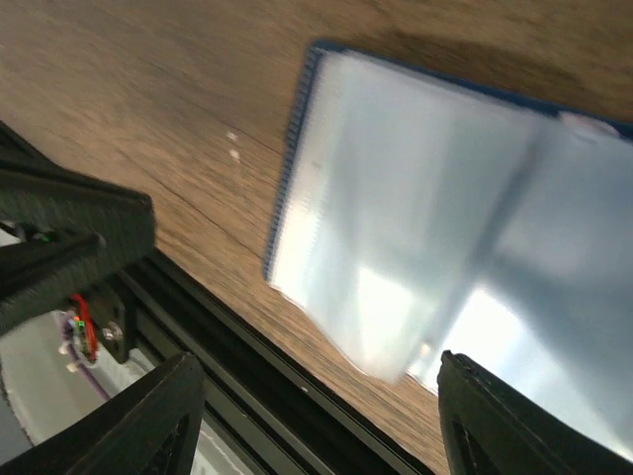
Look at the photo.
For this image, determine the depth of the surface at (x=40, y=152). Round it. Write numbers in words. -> Thirty-three centimetres
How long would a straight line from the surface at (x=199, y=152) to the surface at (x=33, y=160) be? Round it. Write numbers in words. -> Nine centimetres
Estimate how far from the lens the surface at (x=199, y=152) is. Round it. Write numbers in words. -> Nineteen centimetres
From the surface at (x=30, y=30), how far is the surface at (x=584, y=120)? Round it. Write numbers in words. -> Thirty-five centimetres
